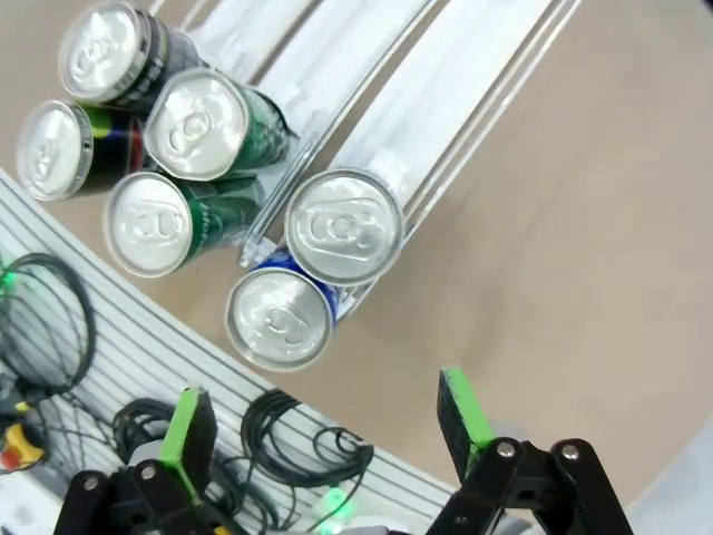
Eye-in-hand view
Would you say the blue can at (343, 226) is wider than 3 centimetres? yes
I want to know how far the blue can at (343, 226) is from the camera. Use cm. around 16.5 centimetres
